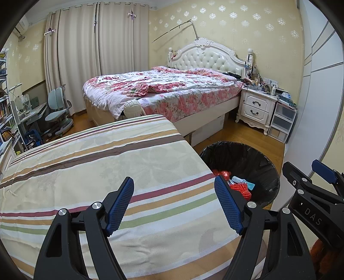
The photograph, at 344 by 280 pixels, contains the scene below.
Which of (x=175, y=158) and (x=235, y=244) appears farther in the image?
(x=175, y=158)

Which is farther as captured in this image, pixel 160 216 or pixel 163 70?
pixel 163 70

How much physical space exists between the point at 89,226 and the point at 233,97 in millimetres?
1755

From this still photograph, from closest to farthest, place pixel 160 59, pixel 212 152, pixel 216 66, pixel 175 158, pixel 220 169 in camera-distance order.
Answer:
pixel 175 158
pixel 212 152
pixel 220 169
pixel 216 66
pixel 160 59

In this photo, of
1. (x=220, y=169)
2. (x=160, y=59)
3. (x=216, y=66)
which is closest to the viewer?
(x=220, y=169)

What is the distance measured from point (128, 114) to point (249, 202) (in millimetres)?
623

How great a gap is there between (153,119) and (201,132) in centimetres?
92.9

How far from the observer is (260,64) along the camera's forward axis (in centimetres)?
143.4

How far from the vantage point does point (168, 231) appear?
15.1 centimetres

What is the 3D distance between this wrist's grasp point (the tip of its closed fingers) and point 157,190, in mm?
93

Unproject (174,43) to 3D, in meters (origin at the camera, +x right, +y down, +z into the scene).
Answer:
(0.017, -2.274, 2.316)

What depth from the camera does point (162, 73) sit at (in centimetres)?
189.5

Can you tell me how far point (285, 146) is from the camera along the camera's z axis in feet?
4.242

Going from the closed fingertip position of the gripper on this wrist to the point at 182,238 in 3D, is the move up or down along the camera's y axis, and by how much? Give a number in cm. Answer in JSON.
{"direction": "down", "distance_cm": 8.8}

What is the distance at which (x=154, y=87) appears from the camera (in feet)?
2.458

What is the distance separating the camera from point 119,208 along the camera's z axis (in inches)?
3.05

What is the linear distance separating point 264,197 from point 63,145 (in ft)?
2.082

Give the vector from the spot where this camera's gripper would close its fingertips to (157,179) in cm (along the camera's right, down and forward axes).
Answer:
(-2.9, 2.6, 9.9)

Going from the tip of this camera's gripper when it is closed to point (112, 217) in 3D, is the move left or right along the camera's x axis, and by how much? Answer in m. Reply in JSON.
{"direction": "left", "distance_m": 0.037}

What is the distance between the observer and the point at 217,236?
142 millimetres

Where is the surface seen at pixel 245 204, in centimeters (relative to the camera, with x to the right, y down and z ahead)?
(4.8, 4.0, 7.4)

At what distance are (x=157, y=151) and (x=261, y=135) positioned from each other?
176.1 cm

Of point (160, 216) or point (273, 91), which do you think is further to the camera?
point (273, 91)

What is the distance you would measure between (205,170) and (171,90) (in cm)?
71.6

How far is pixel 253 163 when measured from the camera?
40.1cm

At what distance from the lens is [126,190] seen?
0.314ft

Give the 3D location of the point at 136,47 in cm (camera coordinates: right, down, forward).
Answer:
(-87.9, -228.2, 235.4)
